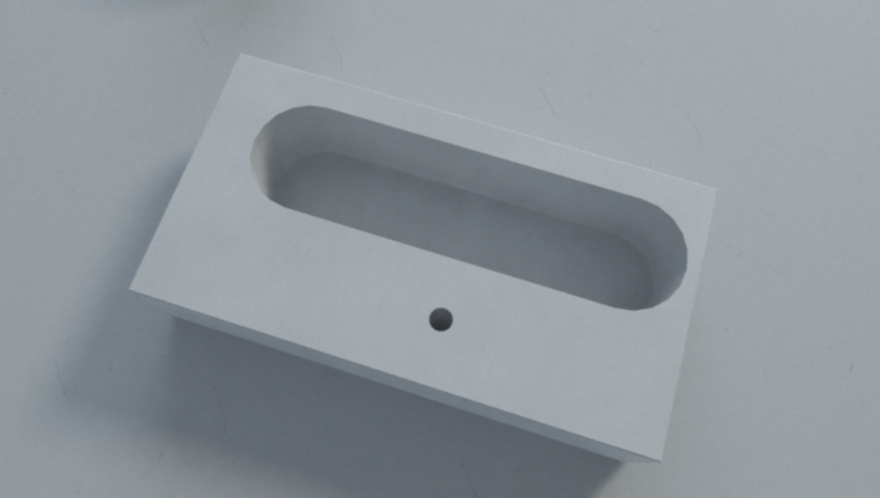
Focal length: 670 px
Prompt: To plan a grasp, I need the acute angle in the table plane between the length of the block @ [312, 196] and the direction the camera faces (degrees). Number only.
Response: 73

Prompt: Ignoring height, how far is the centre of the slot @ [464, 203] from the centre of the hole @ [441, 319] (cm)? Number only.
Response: 4.6

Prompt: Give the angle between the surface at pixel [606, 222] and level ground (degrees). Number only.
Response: 90

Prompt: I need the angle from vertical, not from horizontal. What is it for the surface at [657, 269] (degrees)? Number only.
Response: 0

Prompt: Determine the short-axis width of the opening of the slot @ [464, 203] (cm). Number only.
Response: 4.5

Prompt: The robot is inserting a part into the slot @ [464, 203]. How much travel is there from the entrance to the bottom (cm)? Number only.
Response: 4.2

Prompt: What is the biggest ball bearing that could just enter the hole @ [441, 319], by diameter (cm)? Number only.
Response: 0.9

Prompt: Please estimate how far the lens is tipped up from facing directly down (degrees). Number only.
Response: 18

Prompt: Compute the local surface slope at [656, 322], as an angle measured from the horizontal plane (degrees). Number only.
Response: 0

